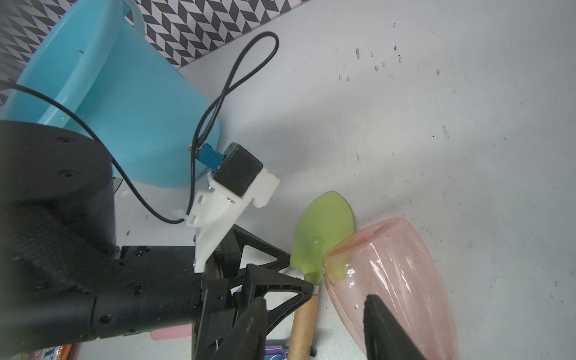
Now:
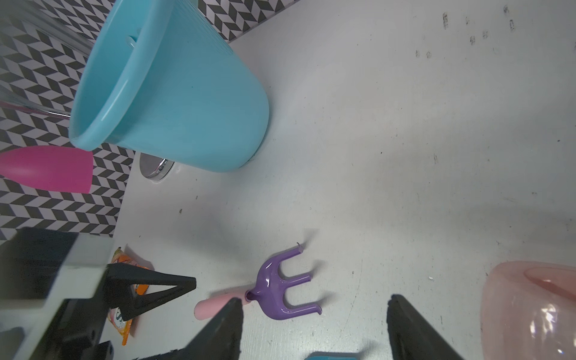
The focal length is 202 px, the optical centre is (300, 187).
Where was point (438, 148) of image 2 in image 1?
[358, 148]
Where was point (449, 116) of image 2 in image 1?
[364, 124]
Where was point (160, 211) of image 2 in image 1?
hidden
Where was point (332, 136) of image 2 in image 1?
[278, 146]
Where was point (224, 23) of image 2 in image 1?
[175, 50]
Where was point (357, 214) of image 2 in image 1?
[301, 209]
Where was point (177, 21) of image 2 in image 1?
[123, 42]
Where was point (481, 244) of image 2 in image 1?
[393, 219]
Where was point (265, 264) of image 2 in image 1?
hidden
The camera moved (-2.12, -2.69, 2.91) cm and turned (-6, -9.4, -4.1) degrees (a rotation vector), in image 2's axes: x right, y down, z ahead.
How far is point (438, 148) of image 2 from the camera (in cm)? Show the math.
Match in image 1: (358, 148)
Lens distortion: small
Without the rotation = (358, 148) rotated by (6, 9.4, 4.1) degrees = (402, 128)
Disparity in x = 402 - 438 = -36 px
Pixels from centre = 402 - 300 = 102 px
Depth = (focal length * move right - pixels from centre * move ahead) / disparity = (202 * (-2.12) - 102 * 2.91) / (-36) = (-428.24 - 296.82) / (-36) = -725.06 / (-36) = 20.1 cm
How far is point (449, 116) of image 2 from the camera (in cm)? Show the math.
Match in image 1: (364, 124)
Lens distortion: small
Without the rotation = (364, 124) rotated by (6, 9.4, 4.1) degrees = (412, 101)
Disparity in x = 412 - 449 = -37 px
Pixels from centre = 412 - 300 = 112 px
Depth = (focal length * move right - pixels from centre * move ahead) / disparity = (202 * (-2.12) - 112 * 2.91) / (-37) = (-428.24 - 325.92) / (-37) = -754.16 / (-37) = 20.4 cm
